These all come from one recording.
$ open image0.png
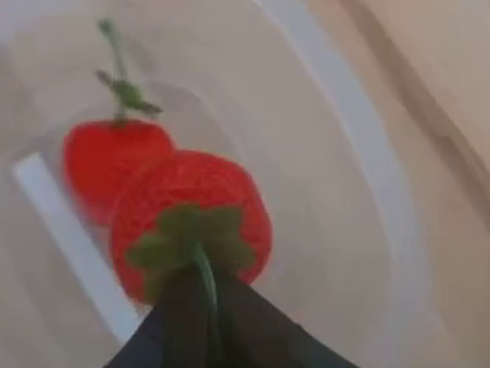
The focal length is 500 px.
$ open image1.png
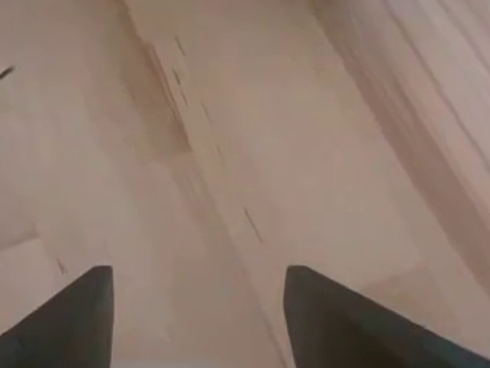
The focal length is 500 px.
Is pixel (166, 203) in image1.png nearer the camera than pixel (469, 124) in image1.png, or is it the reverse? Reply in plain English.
Comparing how far pixel (166, 203) in image1.png and pixel (469, 124) in image1.png are from the camera, the nearer is pixel (166, 203) in image1.png.
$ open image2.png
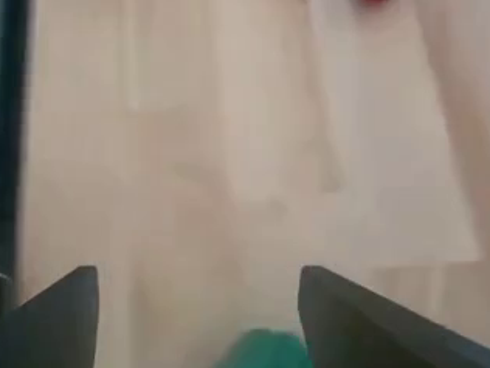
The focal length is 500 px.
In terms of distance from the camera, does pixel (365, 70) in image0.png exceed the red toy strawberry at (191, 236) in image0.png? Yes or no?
Yes
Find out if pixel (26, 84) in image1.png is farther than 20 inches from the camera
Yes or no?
No
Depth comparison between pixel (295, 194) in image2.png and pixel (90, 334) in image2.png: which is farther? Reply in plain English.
Of the pair pixel (295, 194) in image2.png and pixel (90, 334) in image2.png, the one farther out is pixel (295, 194) in image2.png.
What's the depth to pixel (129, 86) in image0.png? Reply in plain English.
The camera sees pixel (129, 86) in image0.png at a depth of 8.1 inches.
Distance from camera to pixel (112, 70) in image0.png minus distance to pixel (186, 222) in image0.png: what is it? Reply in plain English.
Measured from the camera, pixel (112, 70) in image0.png sits behind pixel (186, 222) in image0.png by 3.6 inches.
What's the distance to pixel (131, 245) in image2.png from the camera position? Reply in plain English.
From where the picture was taken, pixel (131, 245) in image2.png is about 8.8 inches away.
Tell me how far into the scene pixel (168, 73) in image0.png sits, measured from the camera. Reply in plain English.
The range from the camera to pixel (168, 73) in image0.png is 8.2 inches.
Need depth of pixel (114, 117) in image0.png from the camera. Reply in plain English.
In camera coordinates, pixel (114, 117) in image0.png has a depth of 8.0 inches.
